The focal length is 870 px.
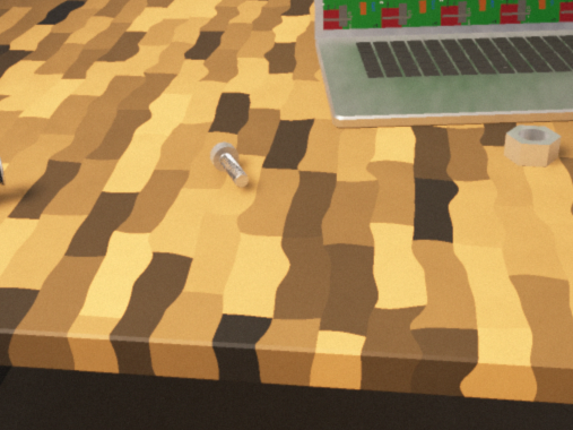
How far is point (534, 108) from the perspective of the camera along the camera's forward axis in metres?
0.81

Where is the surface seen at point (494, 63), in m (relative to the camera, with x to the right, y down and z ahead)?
(0.215, -0.157, 0.915)

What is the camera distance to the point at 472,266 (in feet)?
1.98

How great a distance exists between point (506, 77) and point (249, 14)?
386mm

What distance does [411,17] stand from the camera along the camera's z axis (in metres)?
1.00

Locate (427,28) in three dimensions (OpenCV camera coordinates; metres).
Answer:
(0.161, -0.212, 1.005)

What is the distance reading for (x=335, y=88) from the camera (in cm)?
86.3

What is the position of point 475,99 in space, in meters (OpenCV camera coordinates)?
(0.179, -0.110, 0.834)

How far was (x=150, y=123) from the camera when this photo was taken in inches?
32.48

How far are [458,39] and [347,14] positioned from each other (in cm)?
12.7

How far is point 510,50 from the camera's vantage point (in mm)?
951

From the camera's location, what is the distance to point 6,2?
1.20 metres

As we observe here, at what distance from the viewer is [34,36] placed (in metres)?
1.06

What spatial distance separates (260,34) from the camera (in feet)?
3.47
